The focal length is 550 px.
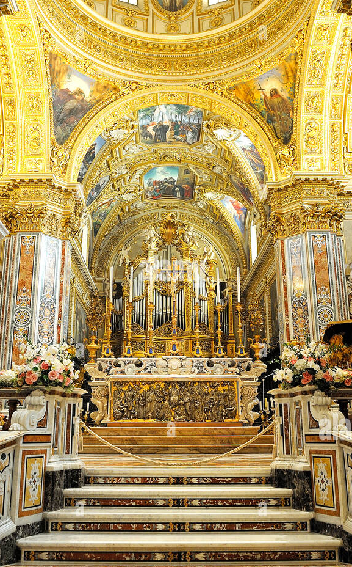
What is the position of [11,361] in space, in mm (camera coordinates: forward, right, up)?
(12696, -3834, -1819)

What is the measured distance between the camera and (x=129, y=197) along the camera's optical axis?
76.6ft

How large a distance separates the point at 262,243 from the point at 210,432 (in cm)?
999

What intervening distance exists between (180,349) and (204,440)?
34.3 feet

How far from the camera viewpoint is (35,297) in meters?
13.3

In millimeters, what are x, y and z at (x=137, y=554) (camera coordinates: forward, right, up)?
(4301, -307, -2161)

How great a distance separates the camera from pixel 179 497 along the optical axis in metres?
5.43

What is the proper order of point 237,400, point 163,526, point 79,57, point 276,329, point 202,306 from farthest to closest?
1. point 202,306
2. point 276,329
3. point 79,57
4. point 237,400
5. point 163,526

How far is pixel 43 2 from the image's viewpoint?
13.1 m

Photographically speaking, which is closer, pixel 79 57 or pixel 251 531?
pixel 251 531

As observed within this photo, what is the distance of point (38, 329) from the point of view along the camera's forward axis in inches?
519

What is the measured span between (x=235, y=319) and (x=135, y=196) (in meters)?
6.77

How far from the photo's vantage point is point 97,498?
5.41 metres

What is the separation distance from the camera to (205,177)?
866 inches

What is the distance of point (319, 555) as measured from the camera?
437cm

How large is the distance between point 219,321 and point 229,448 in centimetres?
938

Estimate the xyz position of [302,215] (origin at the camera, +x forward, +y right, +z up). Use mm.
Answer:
(14358, 3312, 1771)

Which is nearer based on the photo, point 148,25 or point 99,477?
point 99,477

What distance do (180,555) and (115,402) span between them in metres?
7.86

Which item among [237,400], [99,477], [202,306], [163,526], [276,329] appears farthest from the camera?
[202,306]

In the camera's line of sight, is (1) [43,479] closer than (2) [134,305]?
Yes

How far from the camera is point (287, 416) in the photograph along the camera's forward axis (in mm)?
6045

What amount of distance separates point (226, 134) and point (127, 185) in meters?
5.55
